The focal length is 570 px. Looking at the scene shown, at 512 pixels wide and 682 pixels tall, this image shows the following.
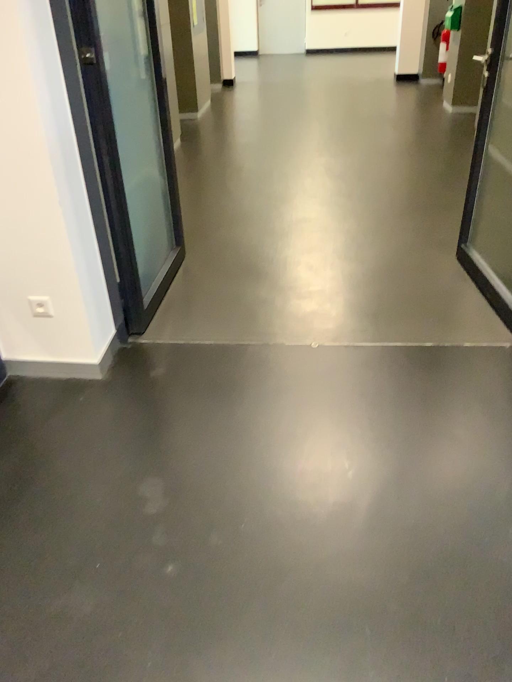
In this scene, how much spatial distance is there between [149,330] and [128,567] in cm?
132

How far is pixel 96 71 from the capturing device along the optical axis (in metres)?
2.14

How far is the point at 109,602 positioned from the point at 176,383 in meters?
0.99

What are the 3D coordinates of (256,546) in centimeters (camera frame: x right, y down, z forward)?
(0, 61, 167)

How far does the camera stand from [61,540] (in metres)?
1.72

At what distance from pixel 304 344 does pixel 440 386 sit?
24.7 inches

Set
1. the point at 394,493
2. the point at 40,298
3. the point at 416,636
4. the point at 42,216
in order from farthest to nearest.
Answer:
1. the point at 40,298
2. the point at 42,216
3. the point at 394,493
4. the point at 416,636

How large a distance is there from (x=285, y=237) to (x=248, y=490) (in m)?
2.10

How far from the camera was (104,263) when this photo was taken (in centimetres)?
242

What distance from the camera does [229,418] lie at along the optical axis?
7.12 feet

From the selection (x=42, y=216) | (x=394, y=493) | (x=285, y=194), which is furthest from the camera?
(x=285, y=194)

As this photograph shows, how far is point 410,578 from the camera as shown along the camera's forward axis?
61.5 inches

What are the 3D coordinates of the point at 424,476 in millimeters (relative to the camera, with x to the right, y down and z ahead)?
(550, 454, 1871)

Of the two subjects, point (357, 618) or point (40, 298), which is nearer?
point (357, 618)

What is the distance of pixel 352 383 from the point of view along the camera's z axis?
2.32m

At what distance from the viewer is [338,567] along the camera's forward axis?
160 cm

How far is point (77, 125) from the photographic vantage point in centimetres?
212

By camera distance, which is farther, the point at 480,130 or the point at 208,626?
the point at 480,130

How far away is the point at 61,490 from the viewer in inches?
74.4

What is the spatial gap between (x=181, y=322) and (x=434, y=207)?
215cm

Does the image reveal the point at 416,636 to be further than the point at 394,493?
No

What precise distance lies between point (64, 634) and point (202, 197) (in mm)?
3389

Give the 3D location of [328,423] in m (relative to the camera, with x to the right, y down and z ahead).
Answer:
(0.26, 0.32, 2.12)
